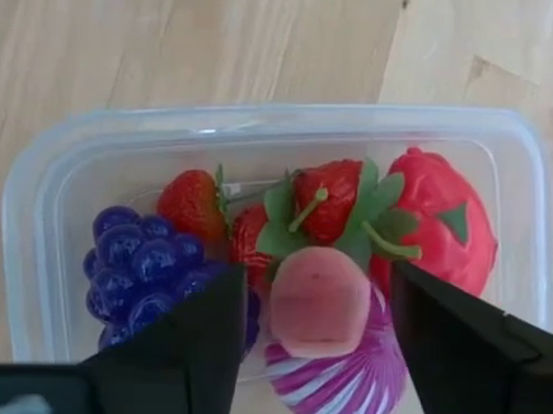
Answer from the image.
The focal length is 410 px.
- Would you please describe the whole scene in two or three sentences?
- A clear plastic container holds a colourful assortment of fruit-like items, including a dark blue-purple bunch of grapes, red strawberries with green leaves and a larger red fruit. A pinkish-peach object and a purple-and-white striped item are near the front. Two dark gripper fingers reach in from the bottom of the view.
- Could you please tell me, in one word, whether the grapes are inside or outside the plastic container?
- Inside
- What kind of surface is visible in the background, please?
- A light wooden surface
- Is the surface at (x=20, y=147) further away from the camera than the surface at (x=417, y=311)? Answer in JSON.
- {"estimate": true}
